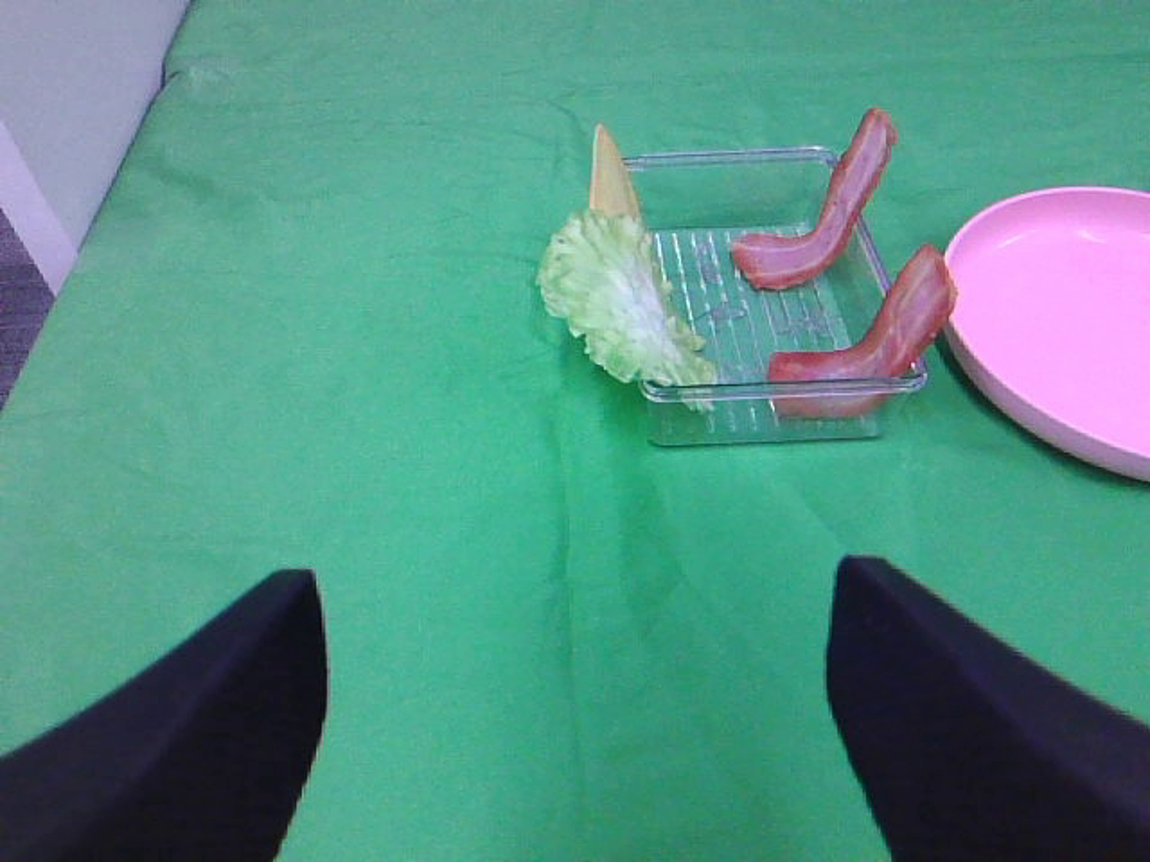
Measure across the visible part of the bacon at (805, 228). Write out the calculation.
Actual size ≈ 10.8 cm
Edge pixels: (751, 282), (896, 141)
Size in pixels = sqrt((896 - 751)^2 + (282 - 141)^2) = 202 px
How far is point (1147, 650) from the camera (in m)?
0.376
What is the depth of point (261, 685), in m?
0.098
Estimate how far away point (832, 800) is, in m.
0.338
